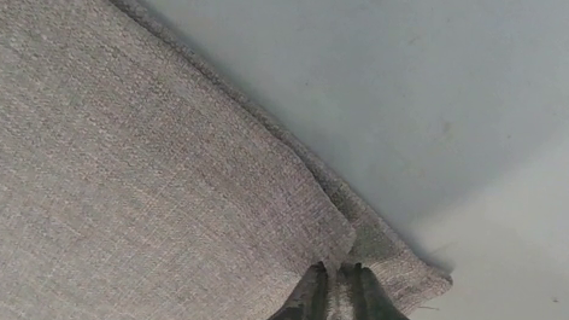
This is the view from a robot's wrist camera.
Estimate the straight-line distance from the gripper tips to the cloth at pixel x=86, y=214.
approximately 0.084 m

